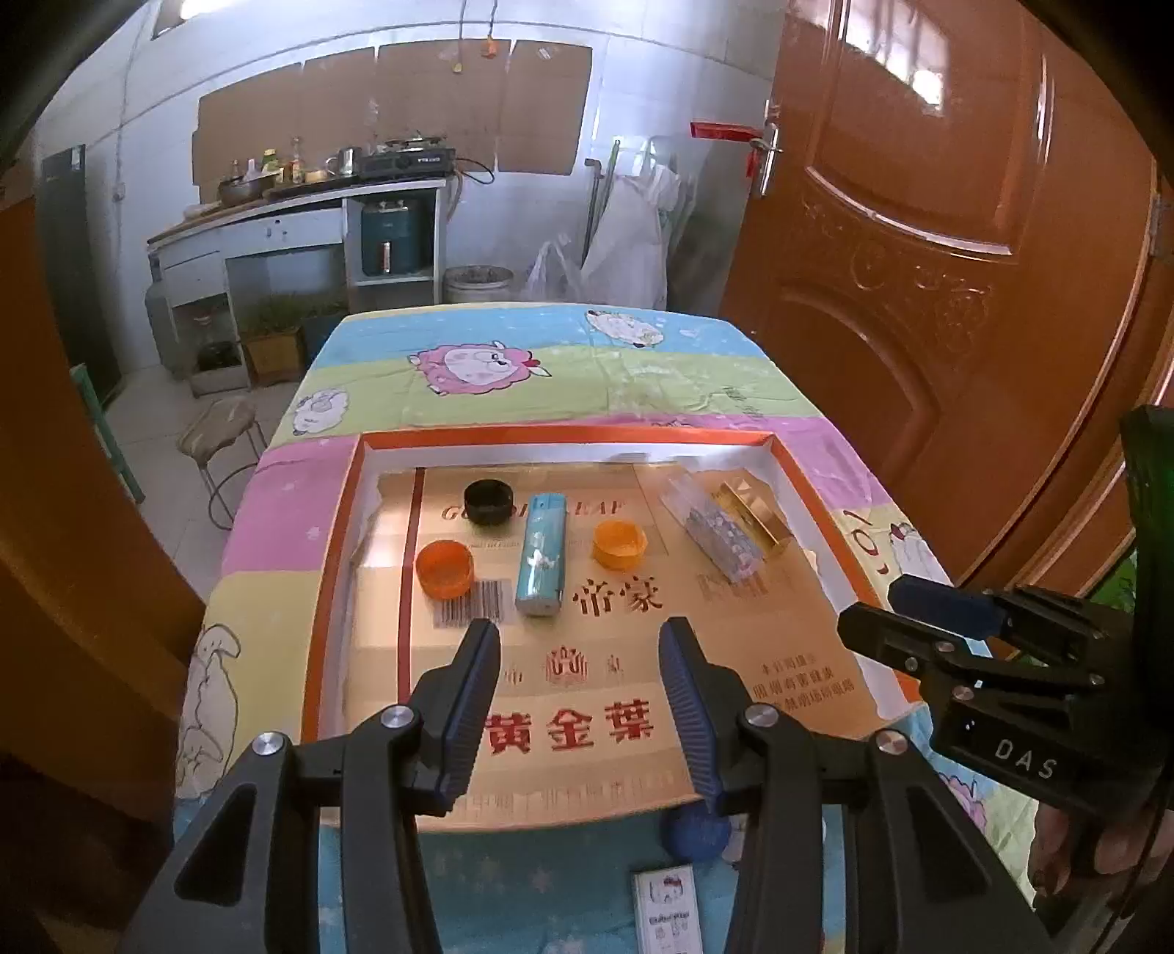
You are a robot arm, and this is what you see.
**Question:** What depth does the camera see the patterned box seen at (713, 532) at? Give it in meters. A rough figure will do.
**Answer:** around 0.26 meters

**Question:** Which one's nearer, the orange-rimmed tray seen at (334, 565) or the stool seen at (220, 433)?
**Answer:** the orange-rimmed tray

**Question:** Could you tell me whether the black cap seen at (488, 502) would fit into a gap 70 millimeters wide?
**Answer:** yes

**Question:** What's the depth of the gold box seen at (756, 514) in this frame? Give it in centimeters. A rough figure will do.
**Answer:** around 28 centimeters

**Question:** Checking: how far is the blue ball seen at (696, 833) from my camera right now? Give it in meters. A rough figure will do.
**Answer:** around 0.15 meters

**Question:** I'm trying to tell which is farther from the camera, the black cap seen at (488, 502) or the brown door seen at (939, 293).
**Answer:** the brown door

